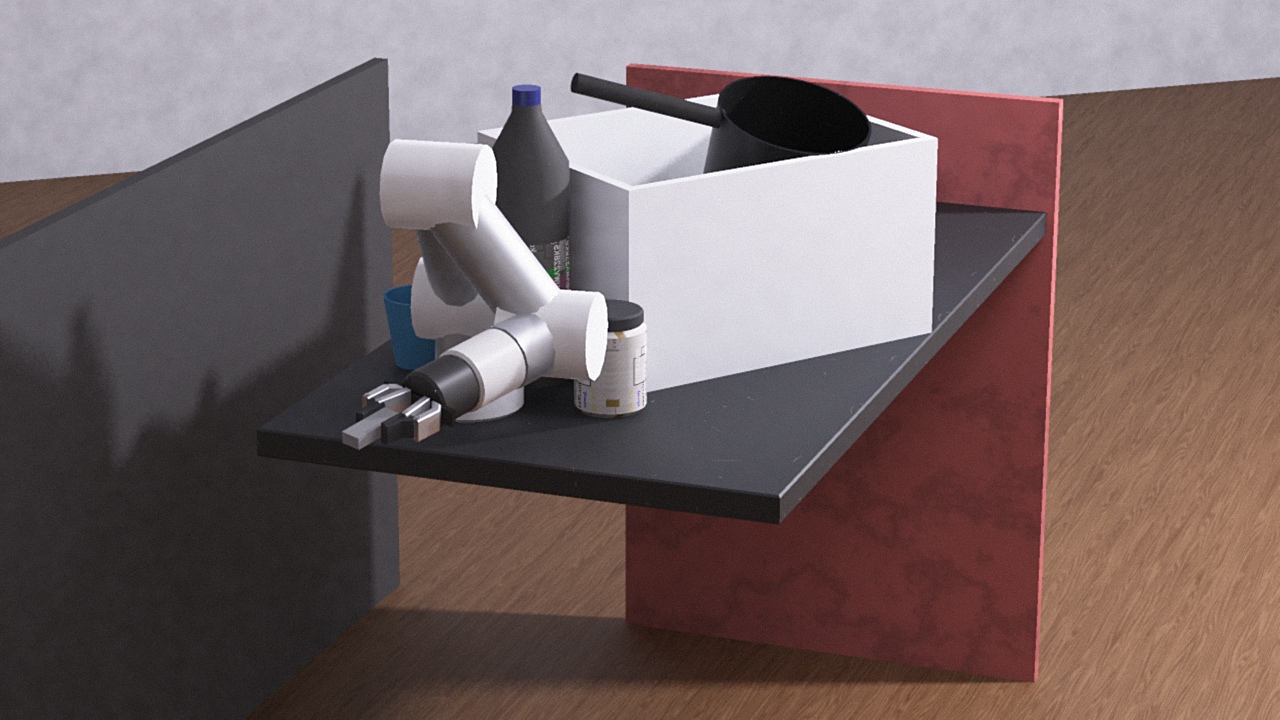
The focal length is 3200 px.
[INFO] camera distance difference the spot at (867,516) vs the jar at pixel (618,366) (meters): 0.99
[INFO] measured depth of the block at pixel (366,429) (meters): 2.96
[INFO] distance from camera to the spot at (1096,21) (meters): 7.38
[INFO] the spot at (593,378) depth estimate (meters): 3.14
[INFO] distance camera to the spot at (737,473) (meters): 3.10
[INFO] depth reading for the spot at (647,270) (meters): 3.29
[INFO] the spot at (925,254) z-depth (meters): 3.50
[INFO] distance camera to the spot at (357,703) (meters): 4.14
